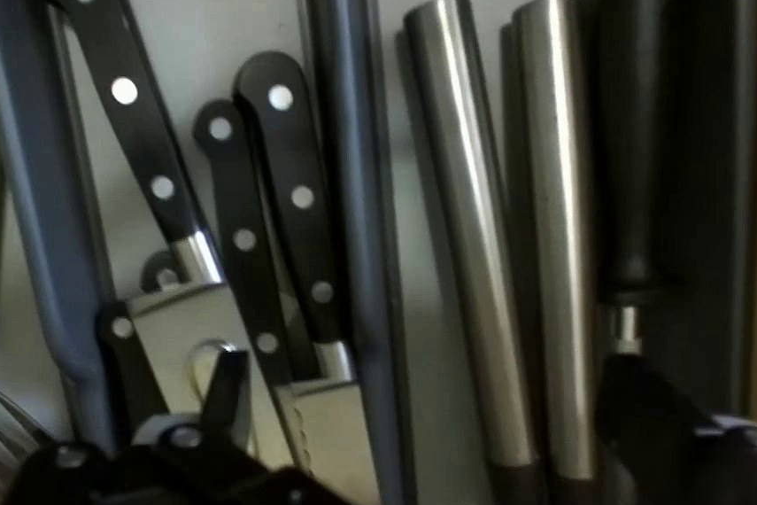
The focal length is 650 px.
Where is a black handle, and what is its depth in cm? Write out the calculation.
Location: (273, 97)
Endpoints: (260, 54), (343, 337)
Span in pixels = √((343 - 260)² + (337 - 54)²) = 295 px
Real span ≈ 9.9 cm
Depth = focal length · real span / span in pixels = 650 · 9.9 / 295 = 21.8 cm
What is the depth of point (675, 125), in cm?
20.3
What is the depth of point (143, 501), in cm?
11.2
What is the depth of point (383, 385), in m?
0.244
